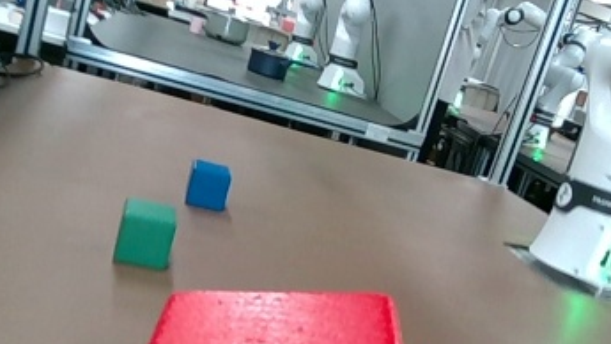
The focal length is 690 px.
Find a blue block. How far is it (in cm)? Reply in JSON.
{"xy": [208, 185], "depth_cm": 87.9}
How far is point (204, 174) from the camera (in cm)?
87.6
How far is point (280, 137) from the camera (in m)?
1.530
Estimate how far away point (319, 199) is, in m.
1.098
